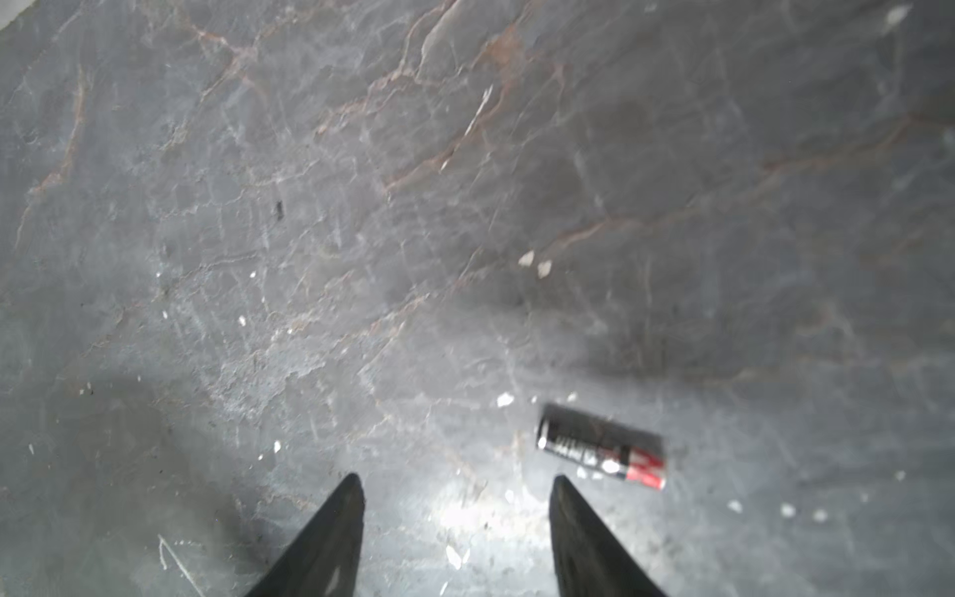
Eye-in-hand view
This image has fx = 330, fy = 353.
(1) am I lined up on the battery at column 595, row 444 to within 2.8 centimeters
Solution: no
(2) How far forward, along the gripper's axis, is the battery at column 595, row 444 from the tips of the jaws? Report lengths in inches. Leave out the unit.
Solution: 1.0
